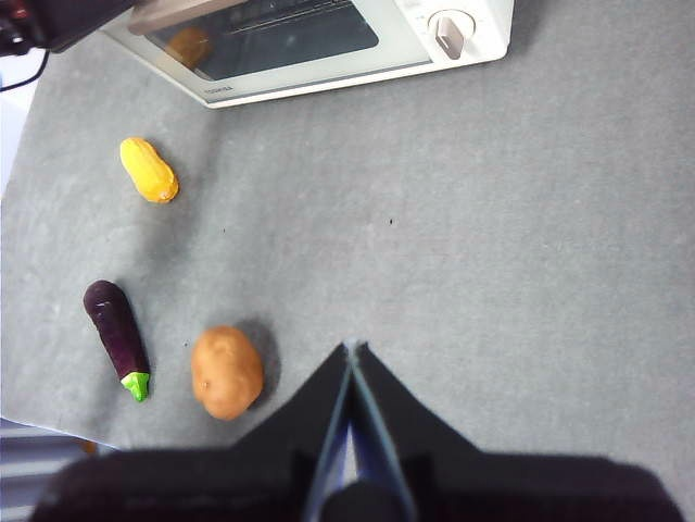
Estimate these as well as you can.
Which way should you move, and how far in each direction, so you point directly at the potato at (x=226, y=373), in centimetres?
left by 11.8 centimeters, down by 18.7 centimeters
Is the potato at (x=226, y=373) beyond where the jaws end up after a 44 centimeters advance along their pointing direction?
no
